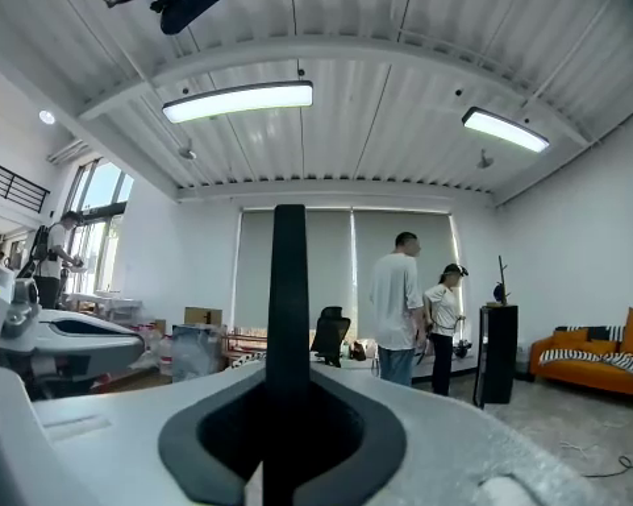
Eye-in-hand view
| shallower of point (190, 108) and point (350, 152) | Point (190, 108). |
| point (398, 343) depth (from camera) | 143 centimetres. |
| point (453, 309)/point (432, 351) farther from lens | Point (432, 351). |
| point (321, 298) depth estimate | 273 centimetres. |
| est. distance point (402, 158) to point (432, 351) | 254 centimetres. |
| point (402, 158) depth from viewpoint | 233 centimetres. |
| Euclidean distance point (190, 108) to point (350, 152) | 174 centimetres. |
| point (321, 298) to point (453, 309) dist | 163 centimetres. |
